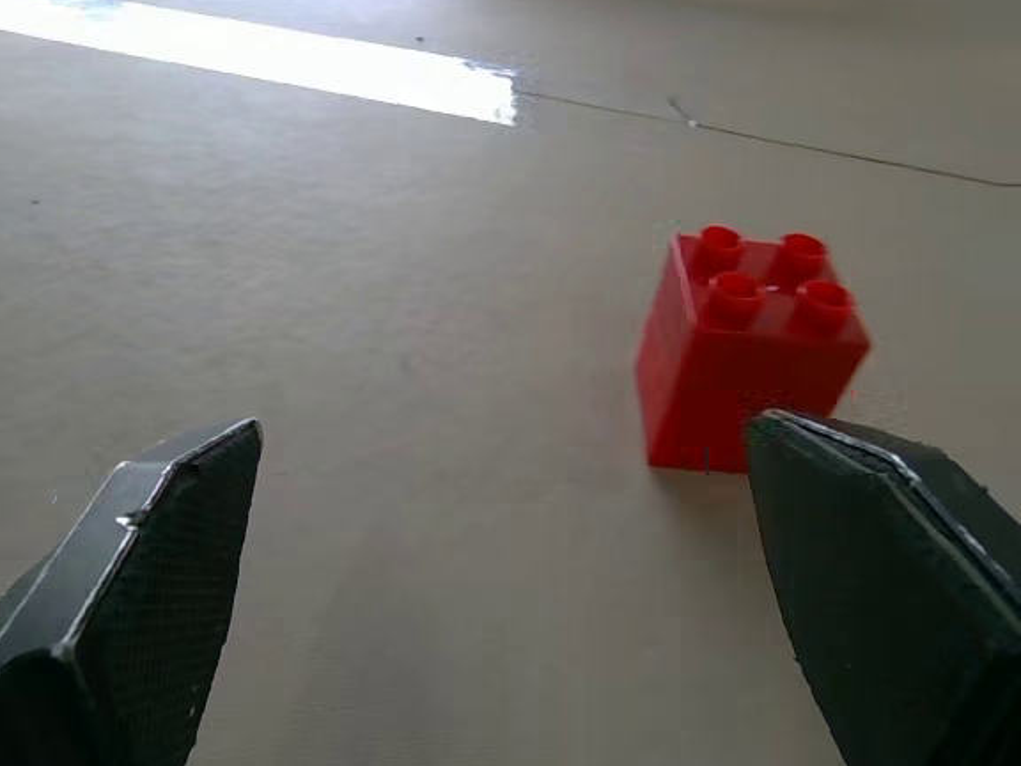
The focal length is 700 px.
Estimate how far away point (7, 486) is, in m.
0.13
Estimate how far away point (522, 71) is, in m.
0.29
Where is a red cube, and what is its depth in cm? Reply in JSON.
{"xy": [756, 327], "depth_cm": 12.6}
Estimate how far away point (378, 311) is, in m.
0.18
